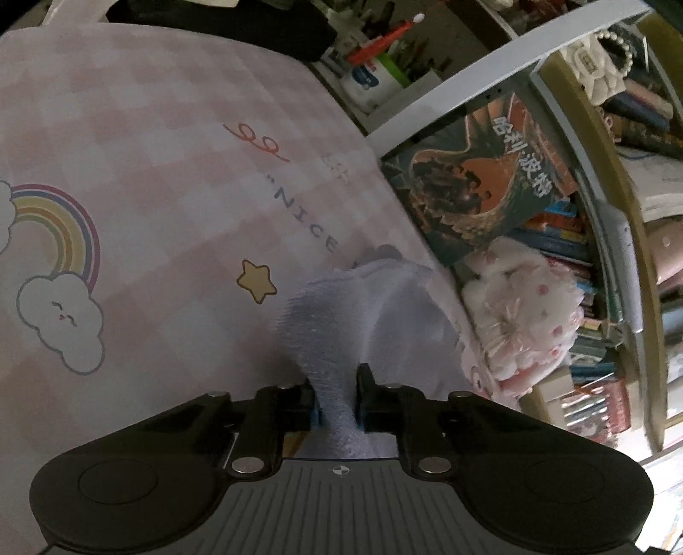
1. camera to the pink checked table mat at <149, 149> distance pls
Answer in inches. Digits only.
5.4
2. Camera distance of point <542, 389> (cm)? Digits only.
52.5
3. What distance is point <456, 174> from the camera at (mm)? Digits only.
375
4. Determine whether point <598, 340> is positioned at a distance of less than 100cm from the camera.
yes
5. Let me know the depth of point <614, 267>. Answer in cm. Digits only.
37.7
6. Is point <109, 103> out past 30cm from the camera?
no
